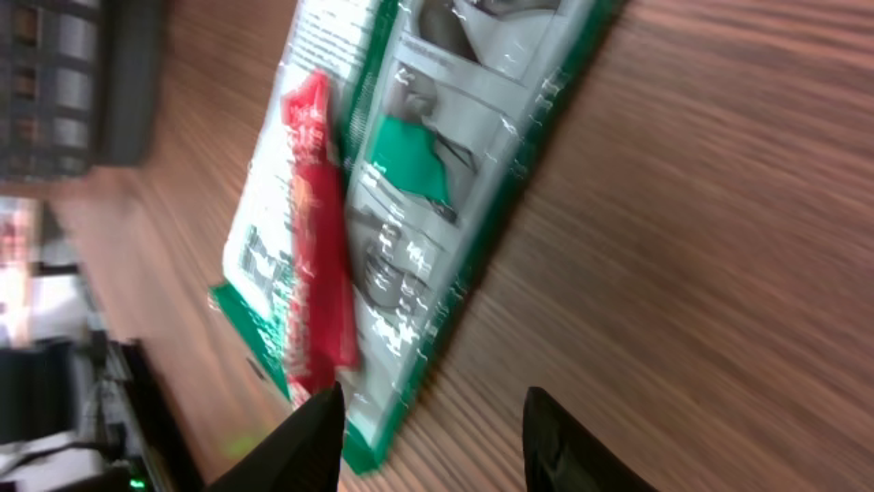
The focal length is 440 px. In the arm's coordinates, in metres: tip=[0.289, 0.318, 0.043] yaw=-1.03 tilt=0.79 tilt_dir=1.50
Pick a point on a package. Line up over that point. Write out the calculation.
Package: pixel (484, 59)
Where the gripper would land: (545, 357)
Error right in the picture ≈ -0.012 m
Error up in the picture ≈ 0.089 m
Picture right, in the arm's axes = (cos(yaw), sin(yaw)) = (cos(-1.03), sin(-1.03)) = (0.515, -0.857)
Picture up, in the arm's axes = (-sin(yaw), cos(yaw)) = (0.857, 0.515)
Move = error right · picture right + error up · picture up = -0.012 · (0.515, -0.857) + 0.089 · (0.857, 0.515) = (0.070, 0.056) m
Goal = tip + move = (0.289, 0.318) + (0.070, 0.056) = (0.359, 0.374) m
Length of the move = √(0.070² + 0.056²) = 0.090 m
Lined up before moving (within 0.02 m)? 0.090 ≥ 0.02, so no
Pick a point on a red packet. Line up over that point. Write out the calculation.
Red packet: pixel (322, 342)
Where the gripper would land: (545, 357)
Error right in the picture ≈ -0.084 m
Error up in the picture ≈ -0.003 m
Picture right, in the arm's axes = (cos(yaw), sin(yaw)) = (cos(-1.03), sin(-1.03)) = (0.515, -0.857)
Picture up, in the arm's axes = (-sin(yaw), cos(yaw)) = (0.857, 0.515)
Move = error right · picture right + error up · picture up = -0.084 · (0.515, -0.857) + (-0.003) · (0.857, 0.515) = (-0.046, 0.070) m
Goal = tip + move = (0.289, 0.318) + (-0.046, 0.070) = (0.243, 0.388) m
Length of the move = √((-0.046)² + 0.070²) = 0.084 m
Lined up before moving (within 0.02 m)? 0.084 ≥ 0.02, so no
